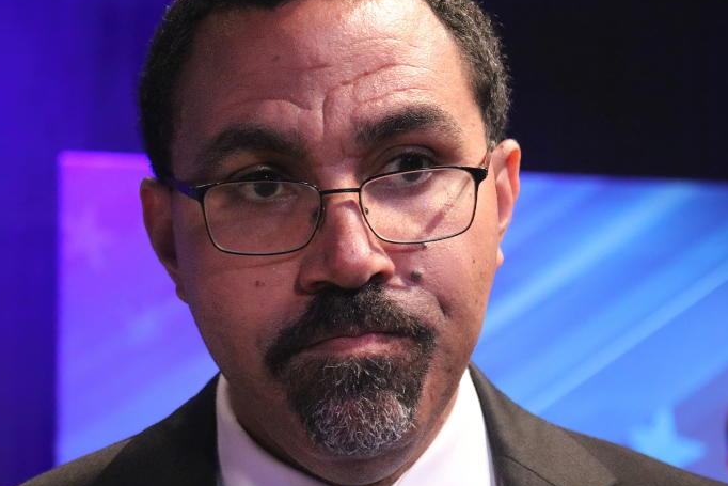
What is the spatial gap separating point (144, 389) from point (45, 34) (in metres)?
0.93

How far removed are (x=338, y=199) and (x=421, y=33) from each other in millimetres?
285

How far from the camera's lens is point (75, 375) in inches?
104

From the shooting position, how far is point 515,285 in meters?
3.06

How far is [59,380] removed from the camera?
2.63 meters

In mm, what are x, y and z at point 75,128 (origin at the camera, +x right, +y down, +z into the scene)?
(-738, -292, 2732)

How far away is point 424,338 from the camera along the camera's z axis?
1374 millimetres

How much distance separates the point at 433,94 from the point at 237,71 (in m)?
0.27

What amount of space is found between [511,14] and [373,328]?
2.00m

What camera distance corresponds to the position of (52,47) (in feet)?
8.94

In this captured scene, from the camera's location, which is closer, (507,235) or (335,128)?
(335,128)

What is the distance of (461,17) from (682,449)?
6.69ft

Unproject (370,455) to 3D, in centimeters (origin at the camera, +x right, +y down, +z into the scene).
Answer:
(1, 27, 137)

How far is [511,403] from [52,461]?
4.59 feet

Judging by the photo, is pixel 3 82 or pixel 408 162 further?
pixel 3 82

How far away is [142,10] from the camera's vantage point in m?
2.82

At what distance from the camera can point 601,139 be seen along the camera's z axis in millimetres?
3246

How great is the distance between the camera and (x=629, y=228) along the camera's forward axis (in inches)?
127

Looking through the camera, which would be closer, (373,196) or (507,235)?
(373,196)

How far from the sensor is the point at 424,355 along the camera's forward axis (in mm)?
1376

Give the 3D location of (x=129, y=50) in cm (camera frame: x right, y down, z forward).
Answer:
(-61, -50, 280)
